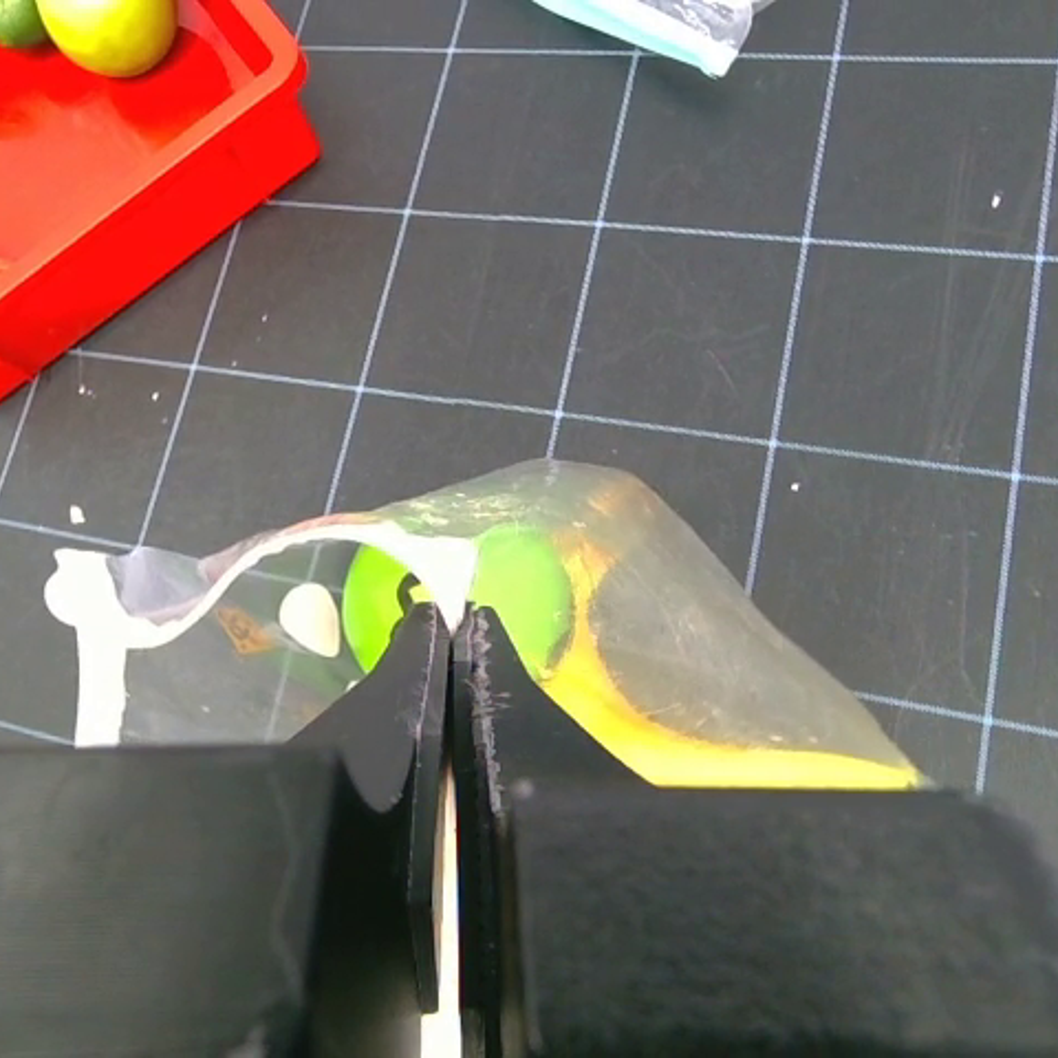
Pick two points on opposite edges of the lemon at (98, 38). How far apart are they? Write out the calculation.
Physical size ≈ 6.9 cm
Edges: (51, 38), (173, 38)
Size in pixels = 173 − 51 = 122 px
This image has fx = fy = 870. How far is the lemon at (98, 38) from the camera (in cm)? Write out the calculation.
Depth = focal length × physical size ÷ size in pixels = 870 × 6.9 ÷ 122 = 49.2 cm
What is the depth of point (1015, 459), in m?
0.381
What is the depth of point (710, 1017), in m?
0.029
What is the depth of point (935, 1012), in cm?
2.9
